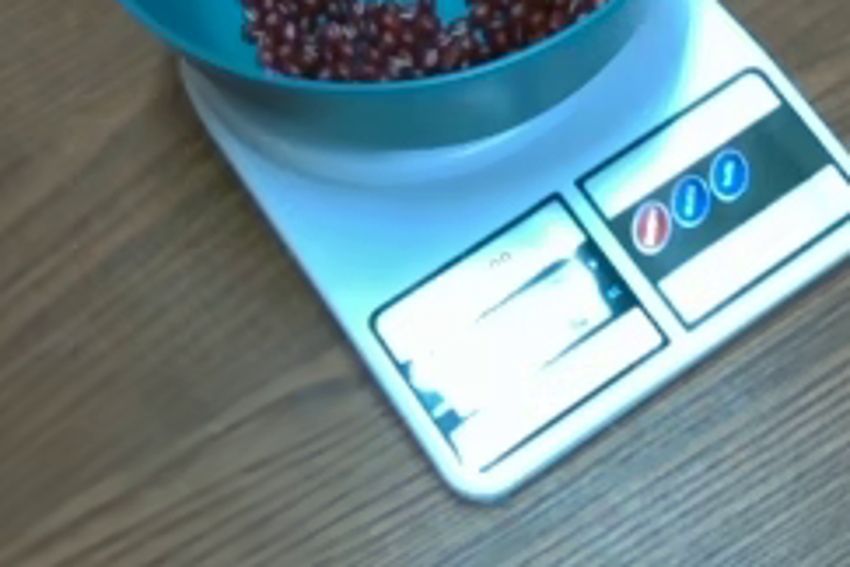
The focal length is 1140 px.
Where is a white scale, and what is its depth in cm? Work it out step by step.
Pixel: (540, 264)
Opposite edges: (323, 295), (733, 20)
Size in pixels = sqrt((733 - 323)**2 + (295 - 20)**2) = 494 px
Real size ~ 15.0 cm
Depth = focal length * real size / size in pixels = 1140 * 15.0 / 494 = 34.6 cm
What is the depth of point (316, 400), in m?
0.34
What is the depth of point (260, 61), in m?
0.33
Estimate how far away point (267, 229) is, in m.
0.36
